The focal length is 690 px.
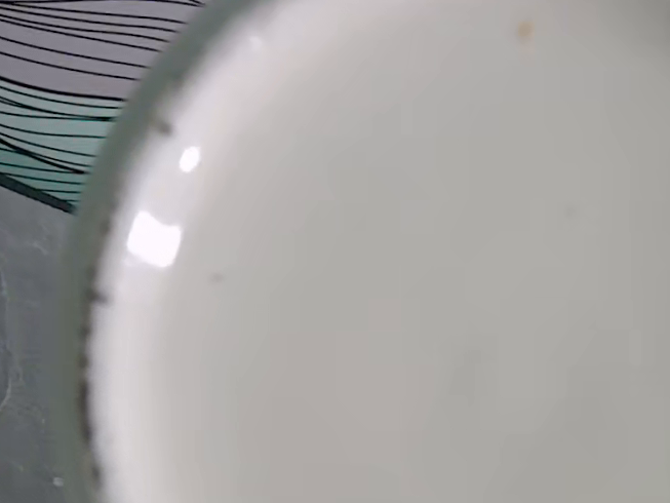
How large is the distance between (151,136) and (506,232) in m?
0.027

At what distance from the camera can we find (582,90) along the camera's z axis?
0.054 m

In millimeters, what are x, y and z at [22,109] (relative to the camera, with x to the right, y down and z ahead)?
(-243, -99, 667)

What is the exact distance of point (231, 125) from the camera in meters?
0.058

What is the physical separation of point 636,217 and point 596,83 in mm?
10

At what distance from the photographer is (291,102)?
58 millimetres

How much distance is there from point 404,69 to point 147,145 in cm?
2.0

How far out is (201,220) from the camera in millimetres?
58

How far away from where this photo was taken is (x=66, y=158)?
71.0 cm

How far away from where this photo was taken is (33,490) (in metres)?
0.482

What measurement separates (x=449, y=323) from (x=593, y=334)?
0.012 metres

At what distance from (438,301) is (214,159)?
0.065ft

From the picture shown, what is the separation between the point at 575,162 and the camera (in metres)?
0.054

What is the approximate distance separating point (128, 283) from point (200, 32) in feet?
0.060

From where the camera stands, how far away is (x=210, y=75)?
2.26 inches

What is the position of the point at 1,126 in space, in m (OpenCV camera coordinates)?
(-0.260, -0.085, 0.668)

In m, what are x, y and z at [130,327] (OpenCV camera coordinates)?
(-0.015, 0.006, 0.058)

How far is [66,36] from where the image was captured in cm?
64.1
